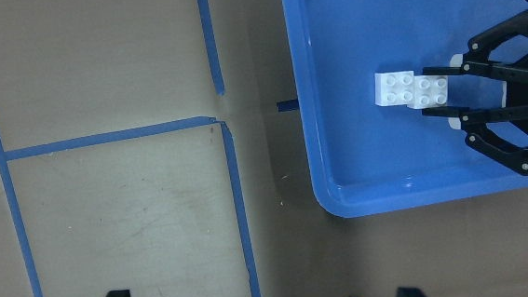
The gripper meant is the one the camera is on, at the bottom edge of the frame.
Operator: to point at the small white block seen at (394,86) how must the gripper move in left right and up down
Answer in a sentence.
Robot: Translate 14.2 cm right and 7.9 cm up.
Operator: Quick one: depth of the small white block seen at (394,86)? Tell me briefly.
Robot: Around 41.7 cm.
